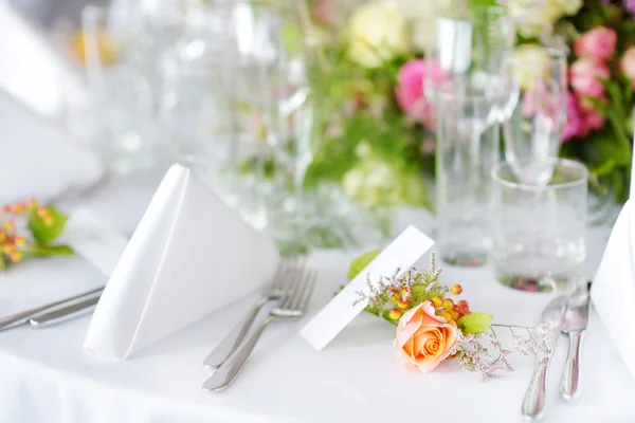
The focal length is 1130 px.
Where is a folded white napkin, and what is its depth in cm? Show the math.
Pixel: (178, 267)
Endpoints: (93, 351), (233, 212)
Size in pixels = √((233 - 93)² + (351 - 212)²) = 197 px
Actual size ≈ 15.4 cm
Depth = focal length × actual size / size in pixels = 1130 × 15.4 / 197 = 88.3 cm
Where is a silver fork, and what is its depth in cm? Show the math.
Pixel: (277, 313)
Endpoints: (210, 389), (314, 272)
Size in pixels = √((314 - 210)² + (389 - 272)²) = 157 px
Actual size ≈ 12.6 cm
Depth = focal length × actual size / size in pixels = 1130 × 12.6 / 157 = 90.7 cm
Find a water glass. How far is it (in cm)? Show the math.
Pixel: (463, 176)
Endpoints: (463, 264), (465, 95)
Size in pixels = √((465 - 463)² + (264 - 95)²) = 169 px
Actual size ≈ 15.7 cm
Depth = focal length × actual size / size in pixels = 1130 × 15.7 / 169 = 105.0 cm
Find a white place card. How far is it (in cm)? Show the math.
Pixel: (374, 272)
Endpoints: (308, 341), (422, 233)
Size in pixels = √((422 - 308)² + (341 - 233)²) = 157 px
Actual size ≈ 12.0 cm
Depth = focal length × actual size / size in pixels = 1130 × 12.0 / 157 = 86.4 cm
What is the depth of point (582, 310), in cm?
89.0
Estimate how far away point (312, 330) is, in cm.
86.7
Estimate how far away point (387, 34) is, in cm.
119.6
